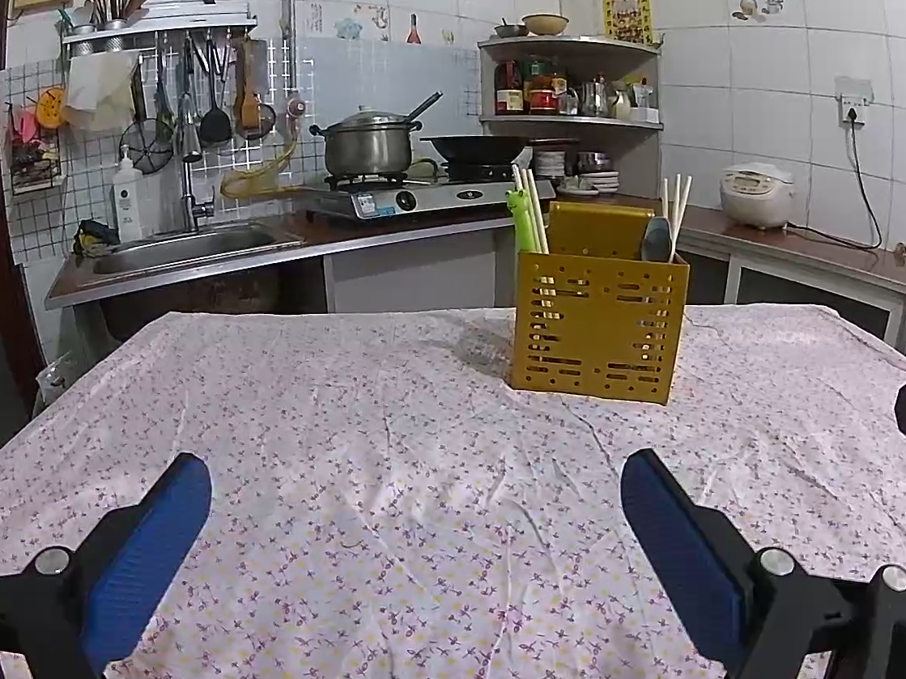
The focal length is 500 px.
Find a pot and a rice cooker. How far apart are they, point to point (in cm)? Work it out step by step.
Pot: at (370, 143), depth ≈ 127.6 cm
Rice cooker: at (757, 194), depth ≈ 120.4 cm
Gap across the image ≈ 114.5 cm
Depth gap = 127.6 - 120.4 = 7.2 cm
Distance = √(gap across the image² + depth gap²) = √(114.5² + 7.2²) = 114.7 cm
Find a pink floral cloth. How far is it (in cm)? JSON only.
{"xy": [414, 632], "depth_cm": 21.5}
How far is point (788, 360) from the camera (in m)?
0.473
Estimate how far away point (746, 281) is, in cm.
112.5
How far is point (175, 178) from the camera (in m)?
1.330
